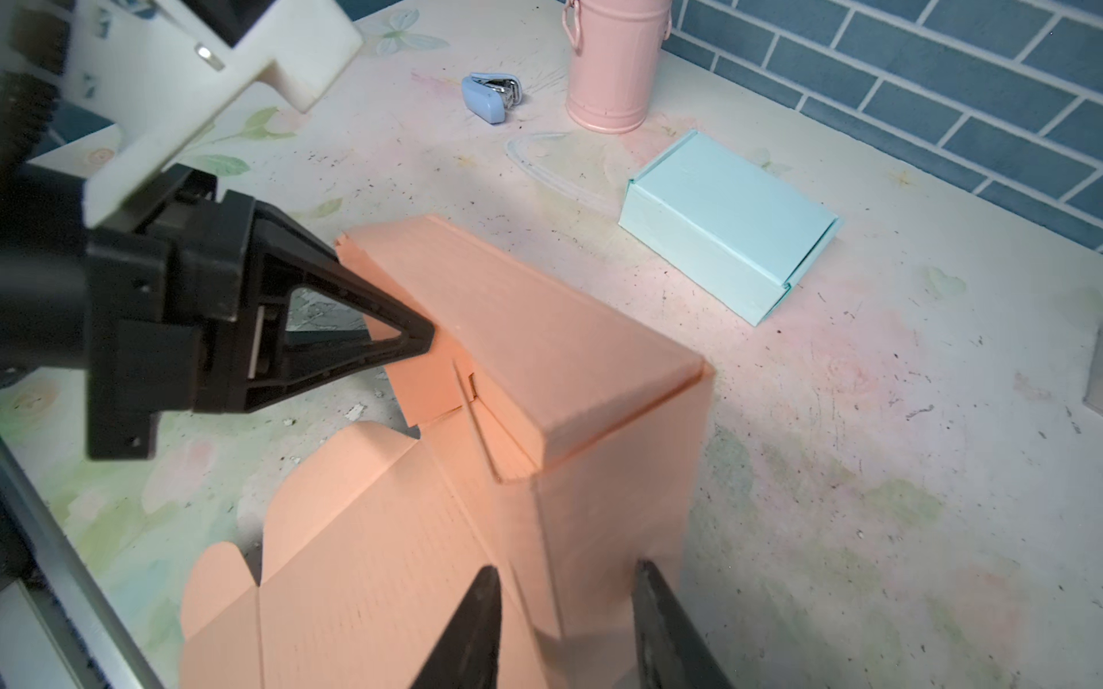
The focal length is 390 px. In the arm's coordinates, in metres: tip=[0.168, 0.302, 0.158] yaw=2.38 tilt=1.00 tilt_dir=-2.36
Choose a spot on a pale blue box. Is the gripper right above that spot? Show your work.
Pale blue box: at (718, 216)
Where the gripper would land: (545, 596)
Gap right in the picture ≈ 0.137 m
Gap up in the picture ≈ 0.251 m
Picture right, in the arm's axes = (cos(yaw), sin(yaw)) = (cos(2.38), sin(2.38)) = (-0.724, 0.690)
Picture up, in the arm's axes = (-sin(yaw), cos(yaw)) = (-0.690, -0.724)
Move = gap right × picture right + gap up × picture up = 0.137 × (-0.724, 0.690) + 0.251 × (-0.690, -0.724) = (-0.272, -0.087) m
Target = tip + move = (0.168, 0.302) + (-0.272, -0.087) = (-0.104, 0.215) m
Distance to move = √((-0.272)² + (-0.087)²) = 0.286 m
Lined up (within 0.02 m)? 0.286 ≥ 0.02, so no
